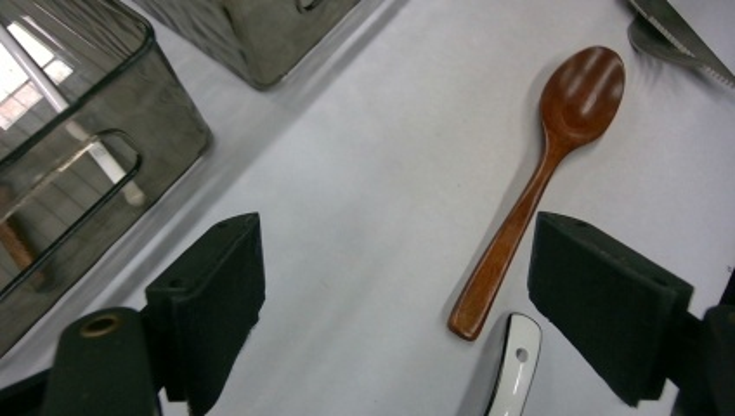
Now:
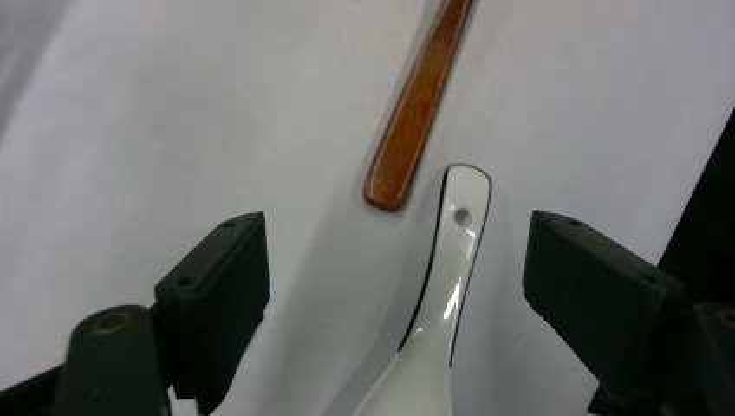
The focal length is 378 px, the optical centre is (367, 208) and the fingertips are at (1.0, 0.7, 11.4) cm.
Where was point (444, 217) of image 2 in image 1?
[508, 351]
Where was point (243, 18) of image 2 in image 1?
[380, 181]
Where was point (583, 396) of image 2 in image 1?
out of view
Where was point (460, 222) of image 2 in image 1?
[519, 358]
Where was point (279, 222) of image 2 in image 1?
[380, 332]
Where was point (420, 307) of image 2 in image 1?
[489, 412]
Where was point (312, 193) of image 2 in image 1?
[409, 314]
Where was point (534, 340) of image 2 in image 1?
out of view
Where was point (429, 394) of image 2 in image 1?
out of view
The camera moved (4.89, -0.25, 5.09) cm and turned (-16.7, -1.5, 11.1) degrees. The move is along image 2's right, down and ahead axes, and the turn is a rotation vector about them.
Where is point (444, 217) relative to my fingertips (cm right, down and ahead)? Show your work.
In image 1: (508, 351)
Lens distortion: small
With the camera's turn undone = (508, 351) rotated by (16.7, 1.5, -11.1) degrees = (525, 207)
Parallax in x = 525 - 444 = 81 px
Pixels from centre = 525 - 367 = 158 px
Depth = (focal length * move right - pixels from centre * move ahead) / parallax = (378 * 4.89 - 158 * 5.09) / 81 = (1848.42 - 804.22) / 81 = 1044.2 / 81 = 12.9 cm
Right of the camera = (x - centre x) * depth / focal length = (444 - 367) * 12.9 / 378 = 2.6 cm
Down from the camera = (y - centre y) * depth / focal length = (217 - 208) * 12.9 / 378 = 0.3 cm
Offset = (right, down, depth) - fingertips = (2.6, 0.3, 12.9) - (1.0, 0.7, 11.4) = (1.6, -0.4, 1.5) cm
Would closing now pinch that exact spot? no
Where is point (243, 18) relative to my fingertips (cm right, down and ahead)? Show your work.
In image 1: (380, 181)
Lens distortion: small
With the camera's turn undone = (380, 181) rotated by (16.7, 1.5, -11.1) degrees = (374, 62)
Parallax in x = 374 - 243 = 131 px
Pixels from centre = 374 - 367 = 7 px
Depth = (focal length * move right - pixels from centre * move ahead) / parallax = (378 * 4.89 - 7 * 5.09) / 131 = (1848.42 - 35.63) / 131 = 1812.79 / 131 = 13.8 cm
Right of the camera = (x - centre x) * depth / focal length = (243 - 367) * 13.8 / 378 = -4.5 cm
Down from the camera = (y - centre y) * depth / focal length = (18 - 208) * 13.8 / 378 = -6.9 cm
Offset = (right, down, depth) - fingertips = (-4.5, -6.9, 13.8) - (1.0, 0.7, 11.4) = (-5.5, -7.6, 2.4) cm
Would closing now pinch that exact spot? no
